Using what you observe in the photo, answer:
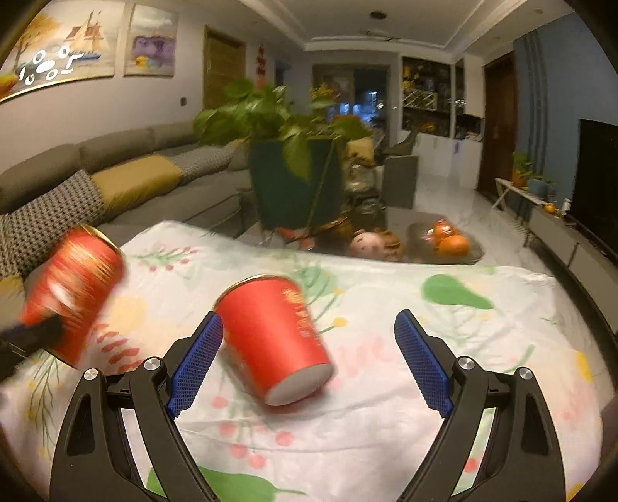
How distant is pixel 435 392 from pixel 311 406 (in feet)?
0.301

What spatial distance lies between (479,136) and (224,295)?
4379 millimetres

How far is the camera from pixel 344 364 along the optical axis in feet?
0.525

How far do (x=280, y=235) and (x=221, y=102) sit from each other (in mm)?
2772

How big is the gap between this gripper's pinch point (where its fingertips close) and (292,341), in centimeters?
1.8

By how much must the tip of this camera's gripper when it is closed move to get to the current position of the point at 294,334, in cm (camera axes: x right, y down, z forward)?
(-0.8, 1.2, 0.7)

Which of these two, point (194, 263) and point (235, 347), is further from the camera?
point (194, 263)

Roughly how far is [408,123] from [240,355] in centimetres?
466.8

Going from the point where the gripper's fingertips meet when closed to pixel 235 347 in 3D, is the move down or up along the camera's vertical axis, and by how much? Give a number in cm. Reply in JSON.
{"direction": "down", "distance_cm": 2.4}

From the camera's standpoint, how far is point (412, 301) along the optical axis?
224mm

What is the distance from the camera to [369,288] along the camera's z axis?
246mm

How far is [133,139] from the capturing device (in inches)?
46.65

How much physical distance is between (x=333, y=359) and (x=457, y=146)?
4.484 metres

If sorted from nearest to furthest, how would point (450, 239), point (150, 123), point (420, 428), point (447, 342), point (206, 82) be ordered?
point (420, 428) < point (447, 342) < point (450, 239) < point (150, 123) < point (206, 82)

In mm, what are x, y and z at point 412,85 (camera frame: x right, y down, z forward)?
(1933, -3042, 3238)

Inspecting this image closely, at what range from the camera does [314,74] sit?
3.704m

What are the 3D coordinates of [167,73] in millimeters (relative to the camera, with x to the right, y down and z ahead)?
(-1238, -1604, 1401)

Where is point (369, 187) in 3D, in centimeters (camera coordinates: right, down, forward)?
(20.5, -21.7, 74.4)

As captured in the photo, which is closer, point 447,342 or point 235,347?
point 235,347

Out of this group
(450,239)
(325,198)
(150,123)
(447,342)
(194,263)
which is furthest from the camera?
(150,123)

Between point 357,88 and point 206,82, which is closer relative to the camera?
point 206,82

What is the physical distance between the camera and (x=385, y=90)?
3.485 m

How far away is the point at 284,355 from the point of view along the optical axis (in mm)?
126

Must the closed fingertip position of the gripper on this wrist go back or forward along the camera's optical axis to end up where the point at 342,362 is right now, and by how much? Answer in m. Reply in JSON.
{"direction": "forward", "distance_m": 0.034}

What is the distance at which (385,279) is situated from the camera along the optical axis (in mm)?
261

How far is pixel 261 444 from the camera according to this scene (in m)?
0.104

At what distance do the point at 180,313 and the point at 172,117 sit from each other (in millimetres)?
2248
